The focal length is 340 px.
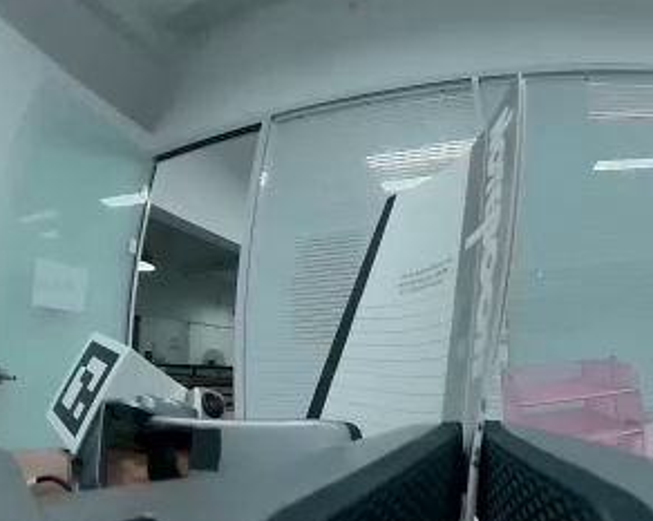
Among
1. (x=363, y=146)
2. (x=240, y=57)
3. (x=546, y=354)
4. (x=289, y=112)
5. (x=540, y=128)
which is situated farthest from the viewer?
(x=240, y=57)

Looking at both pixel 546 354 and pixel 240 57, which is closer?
pixel 546 354

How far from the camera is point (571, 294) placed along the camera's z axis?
3.151 ft

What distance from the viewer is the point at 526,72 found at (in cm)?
125.8

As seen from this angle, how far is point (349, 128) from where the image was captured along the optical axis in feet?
5.390

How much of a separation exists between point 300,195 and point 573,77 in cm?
141.7

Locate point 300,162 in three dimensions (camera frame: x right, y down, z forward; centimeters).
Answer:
(-13.9, -47.7, 171.6)

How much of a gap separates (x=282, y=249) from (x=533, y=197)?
110.4 cm

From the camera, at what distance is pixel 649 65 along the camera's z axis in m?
0.958

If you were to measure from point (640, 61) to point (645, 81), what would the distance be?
0.119m

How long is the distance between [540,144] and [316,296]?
3.741ft

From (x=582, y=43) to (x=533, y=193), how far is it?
3.039 ft

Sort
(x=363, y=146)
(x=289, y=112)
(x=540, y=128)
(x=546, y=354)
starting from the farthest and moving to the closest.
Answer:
(x=289, y=112) → (x=363, y=146) → (x=540, y=128) → (x=546, y=354)

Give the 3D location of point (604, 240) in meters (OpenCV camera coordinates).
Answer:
(0.989, -0.080, 0.940)

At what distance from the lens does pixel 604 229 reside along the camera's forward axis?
3.112ft

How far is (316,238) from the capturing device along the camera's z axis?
5.047ft

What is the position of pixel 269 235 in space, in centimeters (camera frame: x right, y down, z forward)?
(-26.4, -11.2, 166.4)

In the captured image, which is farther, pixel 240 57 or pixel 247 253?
pixel 240 57

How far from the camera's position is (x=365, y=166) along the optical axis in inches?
60.27

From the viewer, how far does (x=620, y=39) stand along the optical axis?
1.067 meters

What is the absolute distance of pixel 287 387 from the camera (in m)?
1.407

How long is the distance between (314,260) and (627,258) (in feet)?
4.170

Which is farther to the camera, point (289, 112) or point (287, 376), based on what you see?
point (289, 112)
